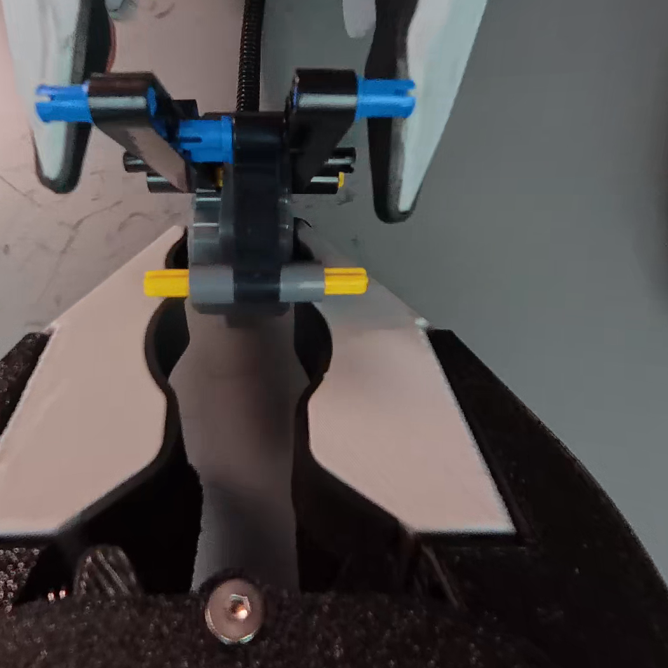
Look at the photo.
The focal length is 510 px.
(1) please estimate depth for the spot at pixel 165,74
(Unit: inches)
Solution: 6.8 in
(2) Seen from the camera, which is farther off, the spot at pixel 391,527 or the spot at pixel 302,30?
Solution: the spot at pixel 302,30
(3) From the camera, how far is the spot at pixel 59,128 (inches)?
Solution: 2.9 in
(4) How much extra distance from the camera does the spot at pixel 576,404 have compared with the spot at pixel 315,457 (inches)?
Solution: 3.6 in
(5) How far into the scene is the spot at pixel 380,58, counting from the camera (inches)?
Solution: 3.4 in
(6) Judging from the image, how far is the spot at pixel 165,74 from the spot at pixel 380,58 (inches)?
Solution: 4.8 in
